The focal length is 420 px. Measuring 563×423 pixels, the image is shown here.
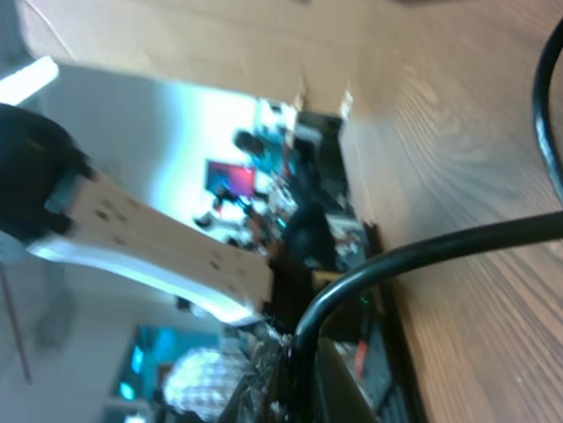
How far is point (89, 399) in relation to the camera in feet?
13.169

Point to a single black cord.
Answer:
[466, 236]

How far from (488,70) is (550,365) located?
0.243 meters

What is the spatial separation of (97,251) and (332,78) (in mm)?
743

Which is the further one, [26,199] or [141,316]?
[141,316]

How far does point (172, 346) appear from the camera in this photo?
172.48 inches

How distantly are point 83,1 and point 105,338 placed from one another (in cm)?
424.0

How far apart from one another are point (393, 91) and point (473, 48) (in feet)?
0.792

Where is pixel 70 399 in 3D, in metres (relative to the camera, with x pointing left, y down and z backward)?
(1.926, 1.715, -3.980)

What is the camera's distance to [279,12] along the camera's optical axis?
834 millimetres

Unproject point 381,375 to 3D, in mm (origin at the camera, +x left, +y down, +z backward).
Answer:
(-99, 161, -407)

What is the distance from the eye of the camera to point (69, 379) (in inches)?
161.70

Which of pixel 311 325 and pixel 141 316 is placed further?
pixel 141 316

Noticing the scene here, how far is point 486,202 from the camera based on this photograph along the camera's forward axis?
32.0cm

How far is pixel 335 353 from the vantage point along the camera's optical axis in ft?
0.268

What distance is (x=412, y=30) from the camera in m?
0.576

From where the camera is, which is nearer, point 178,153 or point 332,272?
point 332,272

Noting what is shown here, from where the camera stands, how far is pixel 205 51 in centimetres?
88.2
